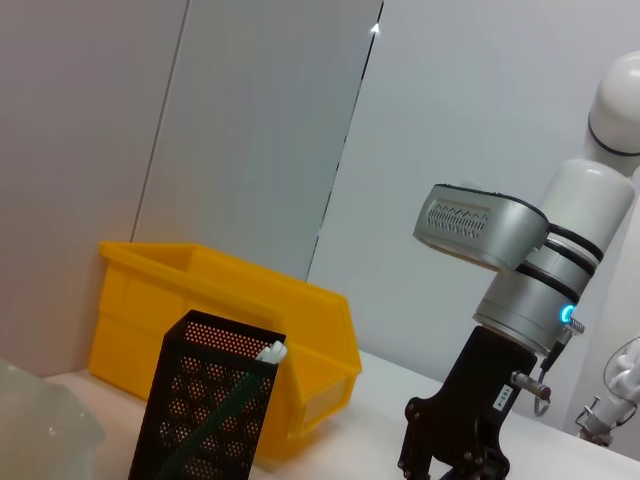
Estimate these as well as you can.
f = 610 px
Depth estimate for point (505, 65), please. 82.9 cm.
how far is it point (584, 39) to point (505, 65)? 10.0 cm.
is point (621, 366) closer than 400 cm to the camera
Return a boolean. True
